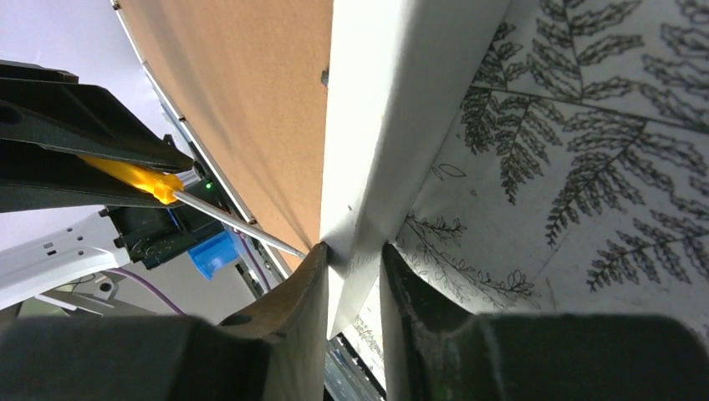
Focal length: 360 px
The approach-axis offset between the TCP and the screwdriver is 5 cm.
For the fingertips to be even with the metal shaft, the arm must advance 5 cm.
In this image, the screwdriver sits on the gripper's left.
